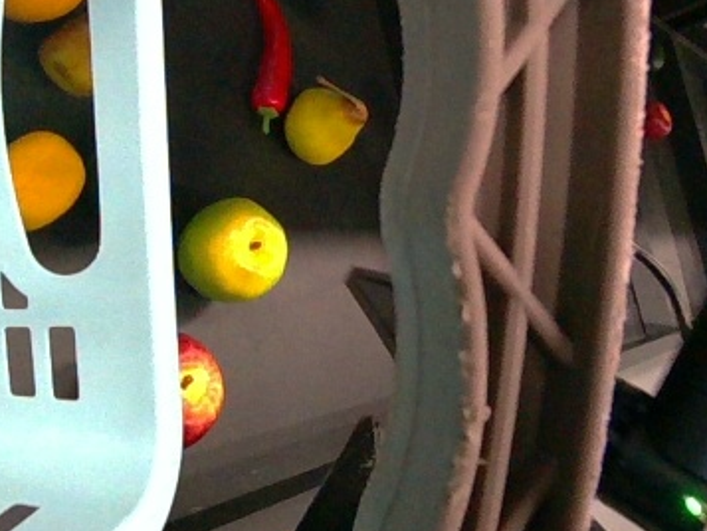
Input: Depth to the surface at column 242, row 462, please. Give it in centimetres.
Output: Approx. 58.5 cm
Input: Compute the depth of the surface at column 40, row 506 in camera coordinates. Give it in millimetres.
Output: Approx. 231 mm
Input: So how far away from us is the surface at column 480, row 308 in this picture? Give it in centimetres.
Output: Approx. 6.3 cm
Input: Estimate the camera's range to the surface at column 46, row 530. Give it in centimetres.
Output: Approx. 21.4 cm
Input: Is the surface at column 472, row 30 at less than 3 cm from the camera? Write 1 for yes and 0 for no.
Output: 0
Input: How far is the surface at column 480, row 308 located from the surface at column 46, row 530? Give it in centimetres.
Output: Approx. 19.0 cm
